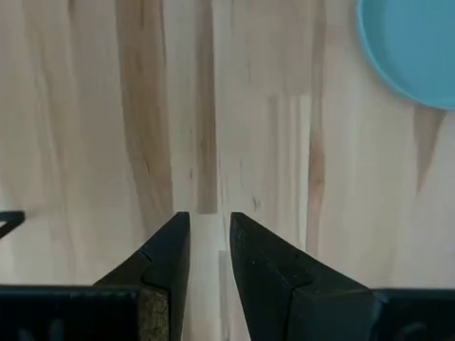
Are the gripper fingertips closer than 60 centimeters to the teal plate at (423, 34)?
Yes
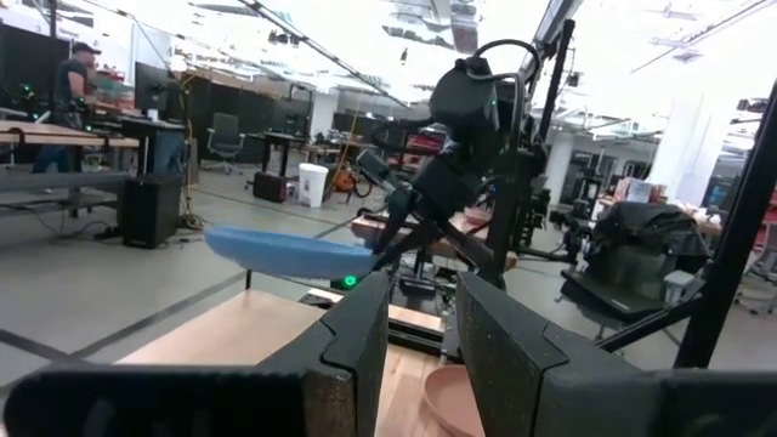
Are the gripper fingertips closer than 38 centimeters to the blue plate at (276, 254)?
Yes
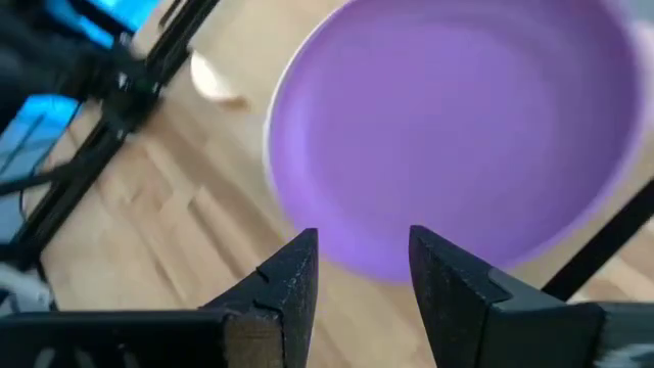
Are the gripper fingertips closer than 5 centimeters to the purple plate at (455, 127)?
No
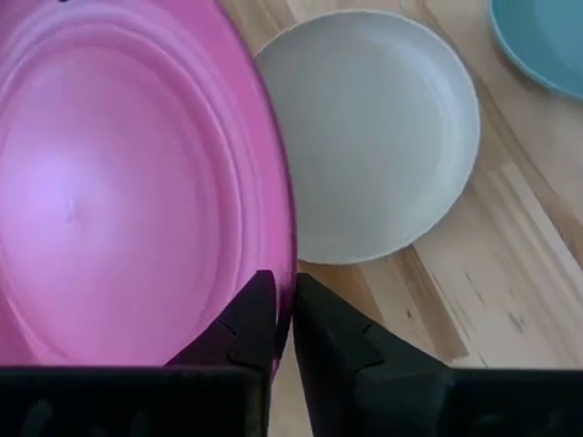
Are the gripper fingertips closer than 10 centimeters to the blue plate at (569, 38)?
No
